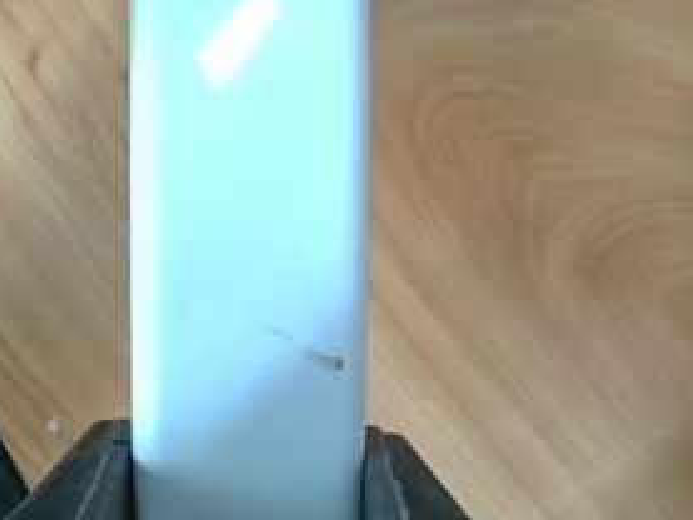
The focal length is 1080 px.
Query: From where this photo was taken, how far away is the spot at pixel <421, 443>, in centimeters? Number only.
Result: 25
Query: Can you see whether the spot at pixel <36, 213> or the spot at pixel <146, 428> is farther from the camera?
Result: spot at pixel <36, 213>
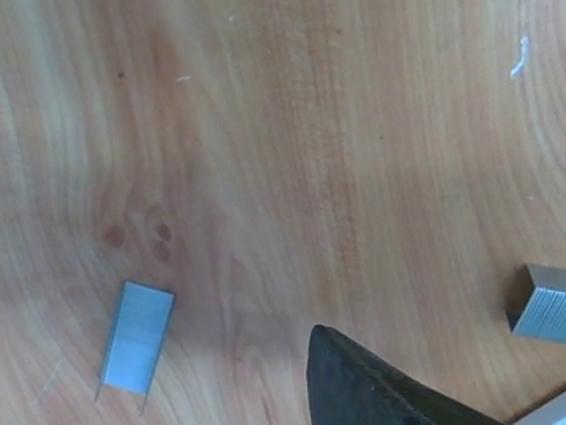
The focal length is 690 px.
Query: From where this photo was taken, how far away is the spot at pixel <557, 37>, in centimeters? Number only.
Result: 12
Query: Can you see whether the spot at pixel <306, 184> or the spot at pixel <251, 378> is farther from the camera?
Result: spot at pixel <251, 378>
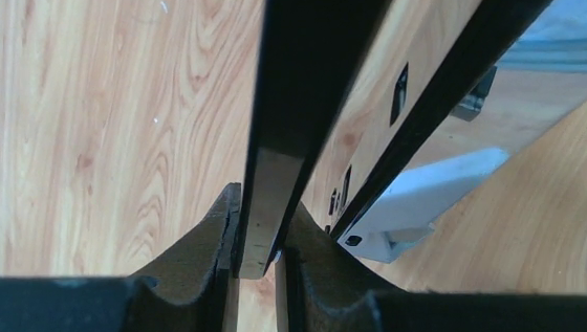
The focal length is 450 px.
Query: From where this photo was taken, how far away is the spot at pixel <166, 267>, in centimeters? Number only.
Result: 8
Query: Can you see whether the spot at pixel <69, 63> or the spot at pixel <110, 12> is farther from the camera?
Result: spot at pixel <69, 63>
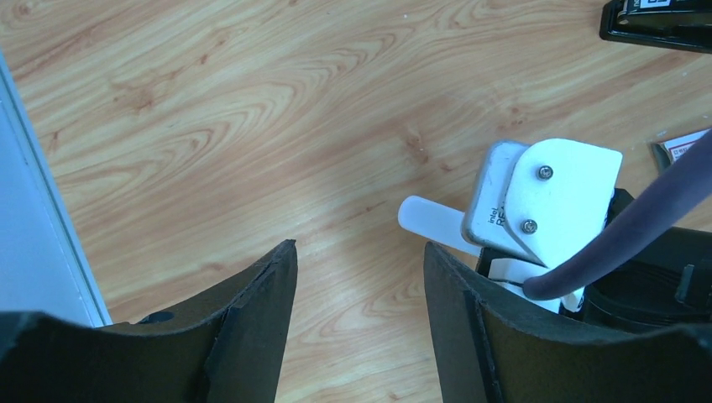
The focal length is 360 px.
Query: From where this photo was taken, how far away is the spot at pixel <135, 59>, in centimeters? Number only.
Result: 34
